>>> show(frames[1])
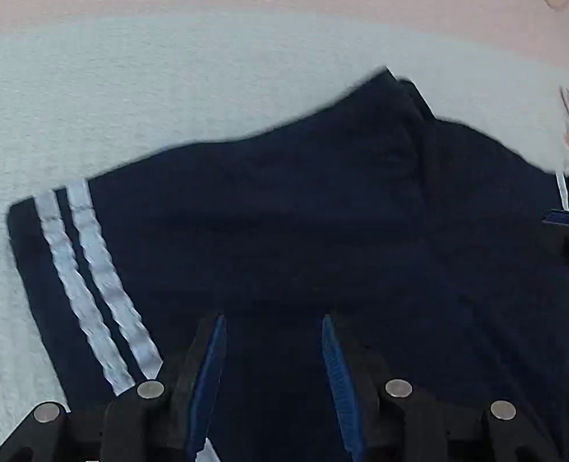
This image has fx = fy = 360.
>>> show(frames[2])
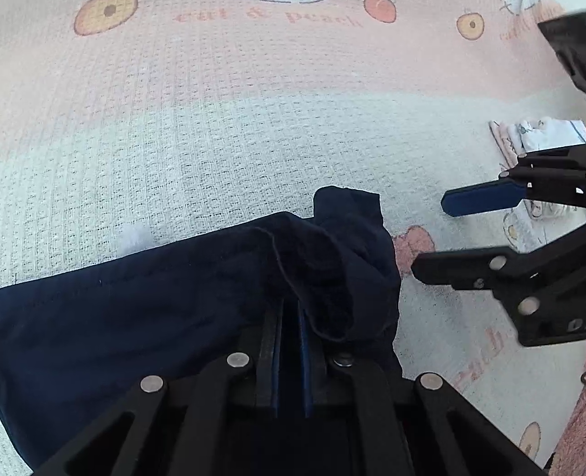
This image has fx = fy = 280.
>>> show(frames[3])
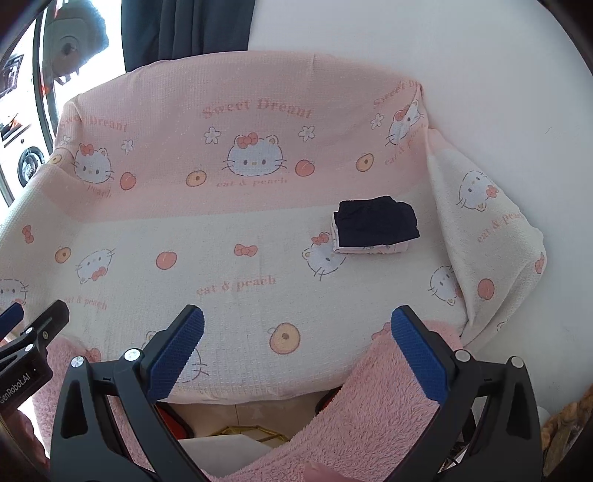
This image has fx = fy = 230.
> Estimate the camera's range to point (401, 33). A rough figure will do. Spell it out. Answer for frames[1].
twenty-five centimetres
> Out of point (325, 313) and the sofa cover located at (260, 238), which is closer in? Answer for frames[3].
point (325, 313)
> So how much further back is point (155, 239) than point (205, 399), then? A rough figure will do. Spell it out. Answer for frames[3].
twenty centimetres
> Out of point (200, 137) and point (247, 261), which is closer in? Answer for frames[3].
point (247, 261)
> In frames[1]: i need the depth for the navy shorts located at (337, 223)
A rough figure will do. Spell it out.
seventeen centimetres
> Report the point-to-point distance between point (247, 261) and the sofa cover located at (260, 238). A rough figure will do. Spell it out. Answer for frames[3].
seven centimetres
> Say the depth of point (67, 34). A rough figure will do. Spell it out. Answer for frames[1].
eighteen centimetres
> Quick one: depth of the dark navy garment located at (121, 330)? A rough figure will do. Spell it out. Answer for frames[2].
ten centimetres
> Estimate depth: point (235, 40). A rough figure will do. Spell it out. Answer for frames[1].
twenty centimetres
